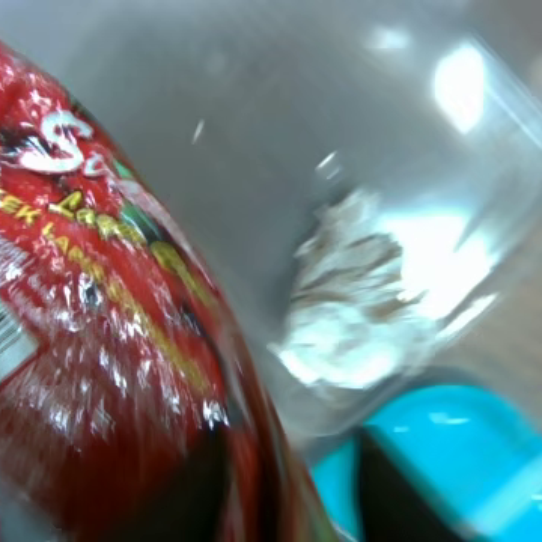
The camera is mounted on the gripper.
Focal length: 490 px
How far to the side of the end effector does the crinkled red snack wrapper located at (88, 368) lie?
Left 3.4 cm
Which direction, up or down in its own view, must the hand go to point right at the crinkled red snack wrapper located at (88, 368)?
Up
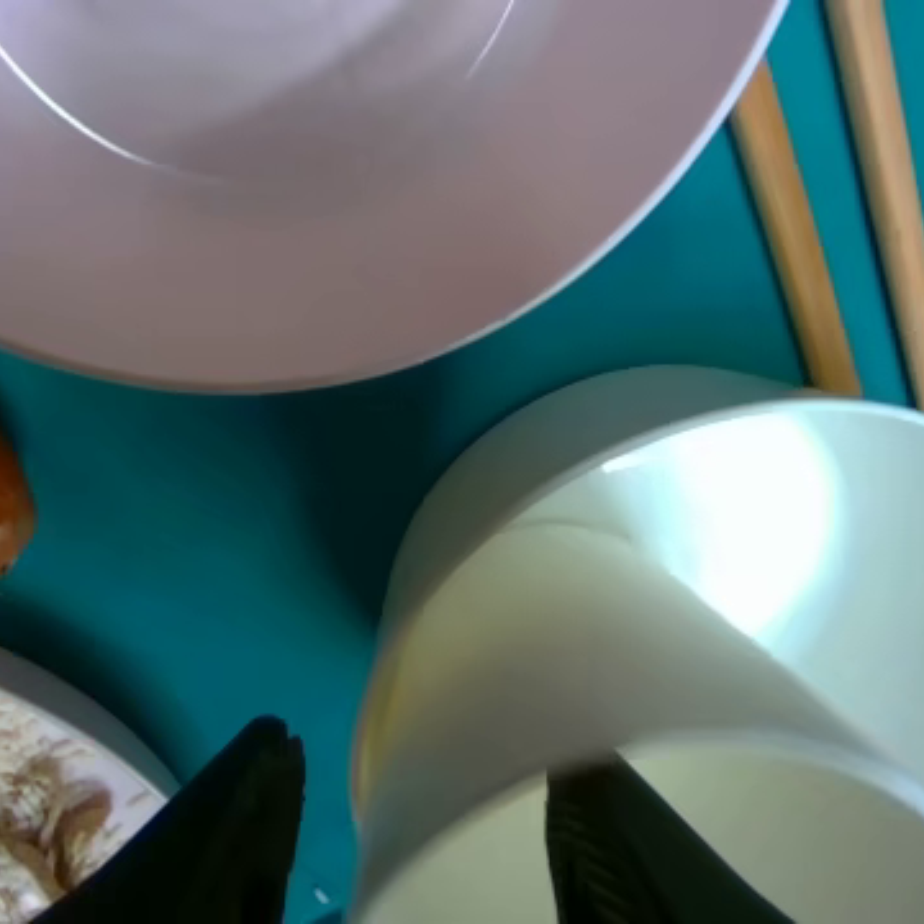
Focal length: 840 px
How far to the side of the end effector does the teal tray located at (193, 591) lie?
Left 4.4 cm
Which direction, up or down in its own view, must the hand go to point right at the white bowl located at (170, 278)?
Up
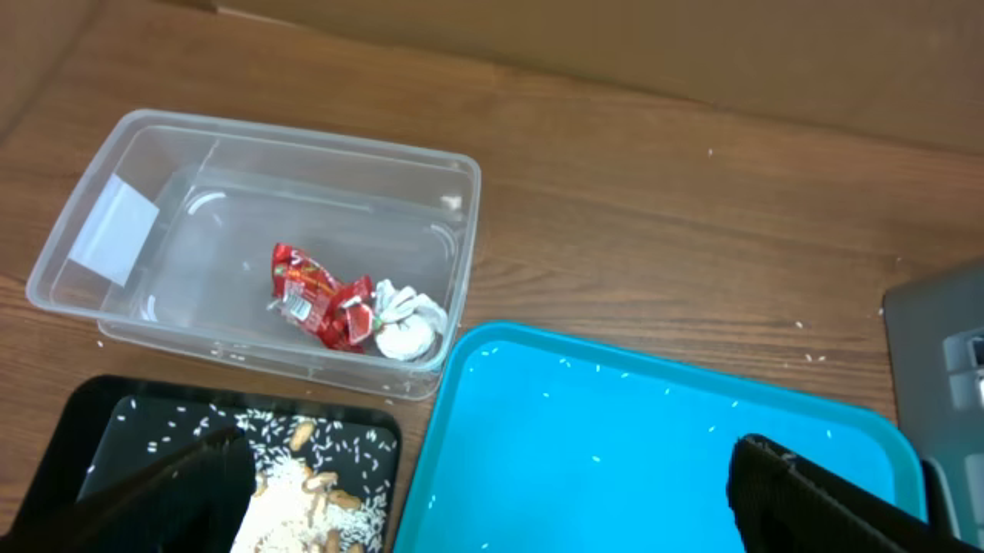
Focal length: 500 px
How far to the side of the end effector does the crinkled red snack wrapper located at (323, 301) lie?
Left 14.8 cm
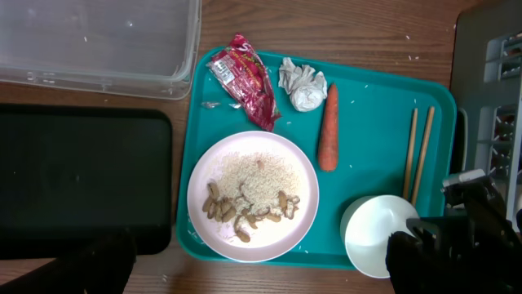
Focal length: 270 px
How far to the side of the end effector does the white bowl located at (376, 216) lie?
Right 17.3 cm
